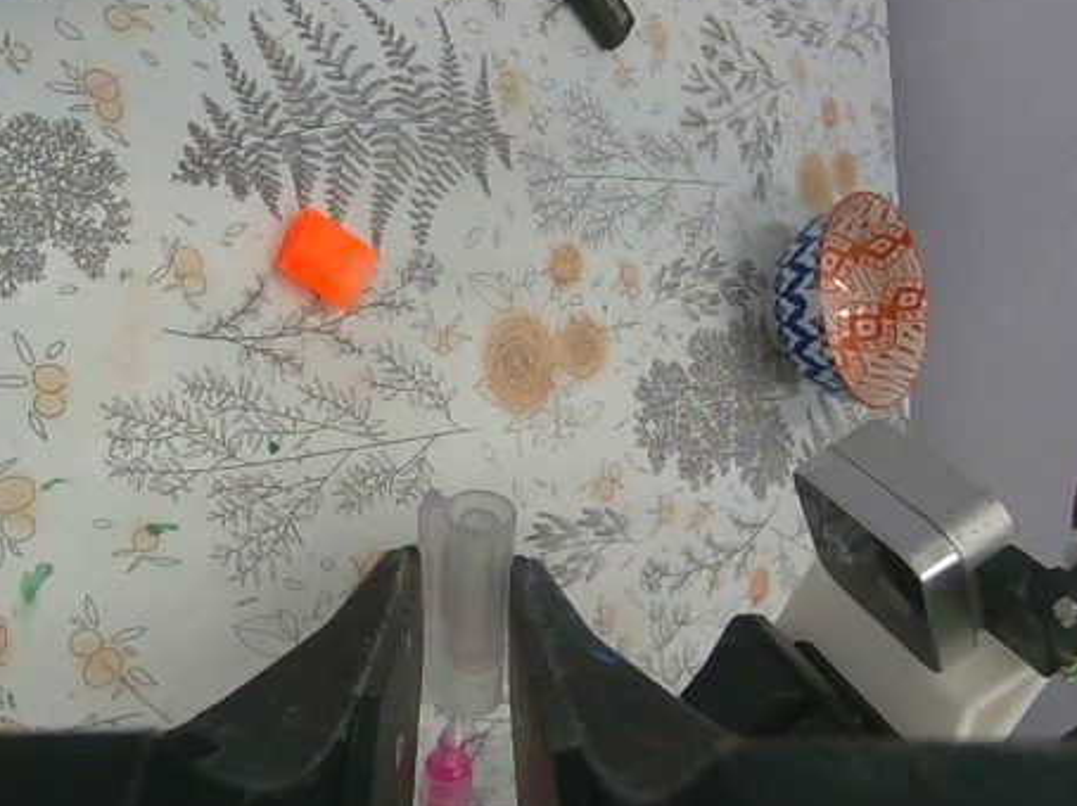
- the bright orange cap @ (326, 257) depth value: 0.33 m
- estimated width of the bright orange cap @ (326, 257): 0.03 m
